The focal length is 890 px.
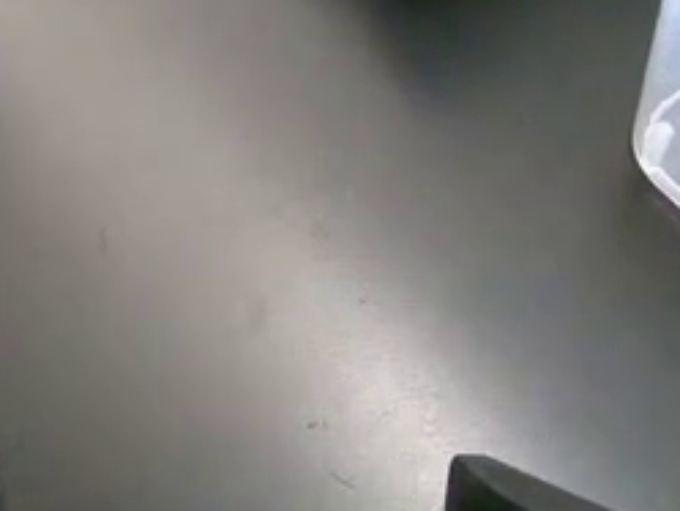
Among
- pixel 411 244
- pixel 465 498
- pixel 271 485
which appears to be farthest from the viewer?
pixel 411 244

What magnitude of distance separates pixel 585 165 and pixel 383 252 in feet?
0.215

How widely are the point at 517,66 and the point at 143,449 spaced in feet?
0.560

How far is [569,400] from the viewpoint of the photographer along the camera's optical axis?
0.255 meters

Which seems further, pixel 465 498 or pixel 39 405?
pixel 39 405

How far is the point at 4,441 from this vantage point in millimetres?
253

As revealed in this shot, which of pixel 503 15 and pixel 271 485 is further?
pixel 503 15

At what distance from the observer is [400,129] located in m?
0.299

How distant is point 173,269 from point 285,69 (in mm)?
83

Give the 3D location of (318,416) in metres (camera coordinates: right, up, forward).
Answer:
(-0.007, -0.046, 0.254)

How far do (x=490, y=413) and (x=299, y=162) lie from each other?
0.100 m

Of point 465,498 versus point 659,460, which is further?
point 659,460

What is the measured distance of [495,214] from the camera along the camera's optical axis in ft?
0.928

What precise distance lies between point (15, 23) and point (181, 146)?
9.3cm

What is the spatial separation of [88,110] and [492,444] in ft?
0.577

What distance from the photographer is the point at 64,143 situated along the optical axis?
302mm

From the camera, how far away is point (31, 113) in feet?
1.016

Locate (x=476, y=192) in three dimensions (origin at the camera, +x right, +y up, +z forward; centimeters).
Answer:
(3.9, 1.8, 28.7)

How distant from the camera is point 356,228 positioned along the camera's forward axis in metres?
0.282

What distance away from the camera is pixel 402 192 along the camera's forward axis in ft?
0.944

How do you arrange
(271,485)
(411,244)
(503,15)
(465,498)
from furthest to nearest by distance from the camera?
(503,15) > (411,244) > (271,485) > (465,498)

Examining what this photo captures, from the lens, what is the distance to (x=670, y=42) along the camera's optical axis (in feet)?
0.804

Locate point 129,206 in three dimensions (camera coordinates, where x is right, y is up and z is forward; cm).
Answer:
(-7.0, 1.7, 29.0)
